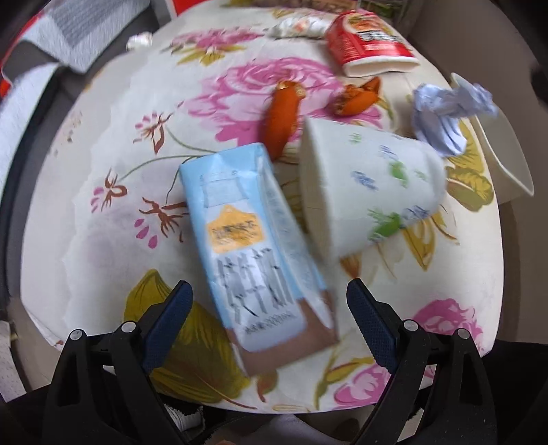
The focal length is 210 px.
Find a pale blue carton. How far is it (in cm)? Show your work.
Pixel: (255, 246)
Edge pixels: (202, 264), (300, 231)
Apparent size = sqrt((300 - 202)^2 + (264 - 231)^2) = 103 px
Actual size ≈ 5.2 cm
Distance from the camera = focal length * actual size / apparent size = 210 * 5.2 / 103 = 10.6 cm
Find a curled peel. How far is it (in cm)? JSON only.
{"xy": [356, 97], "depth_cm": 13.9}
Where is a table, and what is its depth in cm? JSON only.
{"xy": [102, 219], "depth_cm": 13.5}
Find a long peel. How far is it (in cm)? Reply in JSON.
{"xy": [282, 114], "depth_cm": 13.7}
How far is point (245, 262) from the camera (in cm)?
10.0
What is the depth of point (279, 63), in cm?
17.5
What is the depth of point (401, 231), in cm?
13.1
